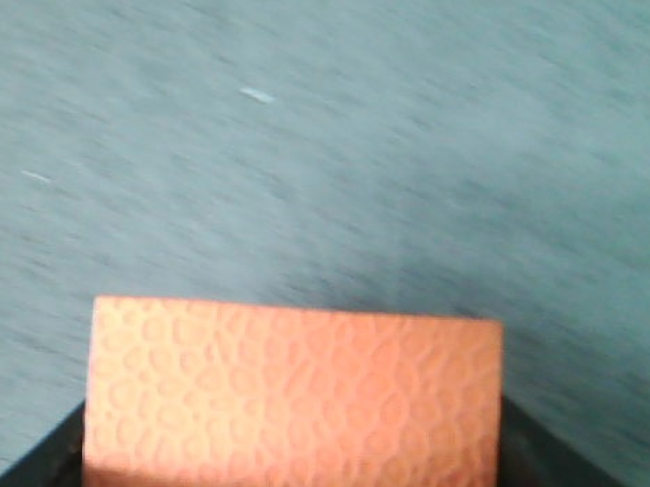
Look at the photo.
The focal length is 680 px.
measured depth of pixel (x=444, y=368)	0.095m
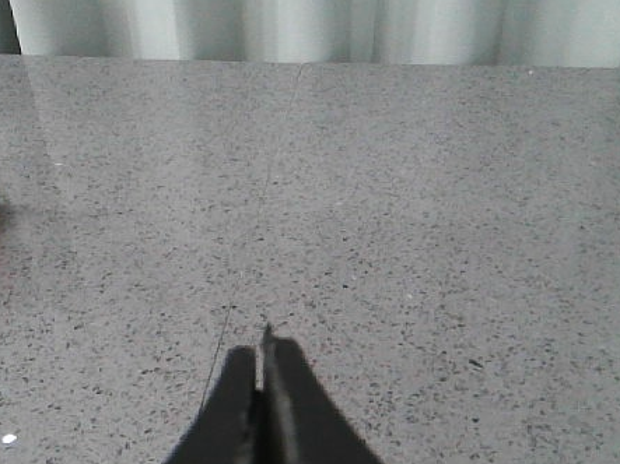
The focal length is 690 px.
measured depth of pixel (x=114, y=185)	0.463m
